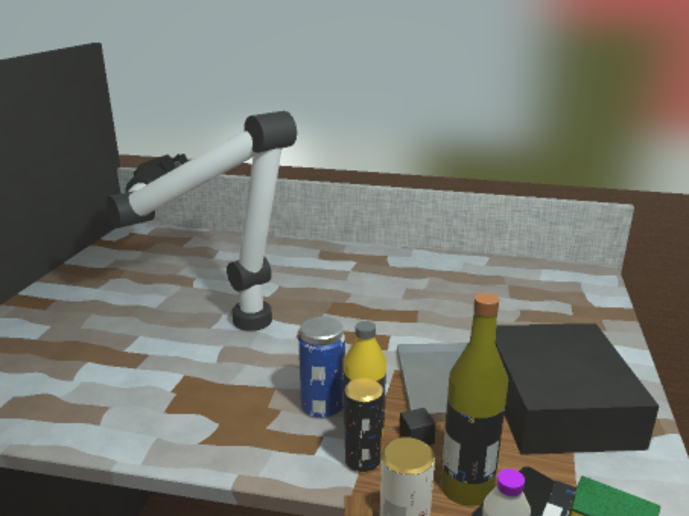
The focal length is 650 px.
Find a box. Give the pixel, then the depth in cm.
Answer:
(572, 391), 96.5 cm

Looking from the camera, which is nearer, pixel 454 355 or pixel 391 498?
pixel 391 498

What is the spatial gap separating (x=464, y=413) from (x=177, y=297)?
82.0 centimetres

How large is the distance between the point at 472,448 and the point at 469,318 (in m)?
0.54

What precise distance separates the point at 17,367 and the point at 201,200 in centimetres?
71.6

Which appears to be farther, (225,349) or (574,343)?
(225,349)

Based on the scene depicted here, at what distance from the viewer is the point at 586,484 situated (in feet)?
2.85

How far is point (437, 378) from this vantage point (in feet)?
3.75

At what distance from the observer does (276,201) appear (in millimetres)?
1729

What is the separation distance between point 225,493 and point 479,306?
45.1 cm

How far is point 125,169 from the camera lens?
70.57 inches

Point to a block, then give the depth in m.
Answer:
(358, 515), 0.811 m

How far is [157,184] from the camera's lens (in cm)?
116.9

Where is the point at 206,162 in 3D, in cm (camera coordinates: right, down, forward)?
(-23.6, -16.3, 112.2)

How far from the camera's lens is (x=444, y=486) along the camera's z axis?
88.5cm

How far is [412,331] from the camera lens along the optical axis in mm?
1300

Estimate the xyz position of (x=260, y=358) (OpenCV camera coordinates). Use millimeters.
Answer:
(-156, 188, 1211)

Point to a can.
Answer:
(406, 489)

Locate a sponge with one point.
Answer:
[615,513]

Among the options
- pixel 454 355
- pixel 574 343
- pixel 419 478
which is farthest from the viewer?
pixel 454 355

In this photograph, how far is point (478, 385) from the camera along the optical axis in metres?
0.79
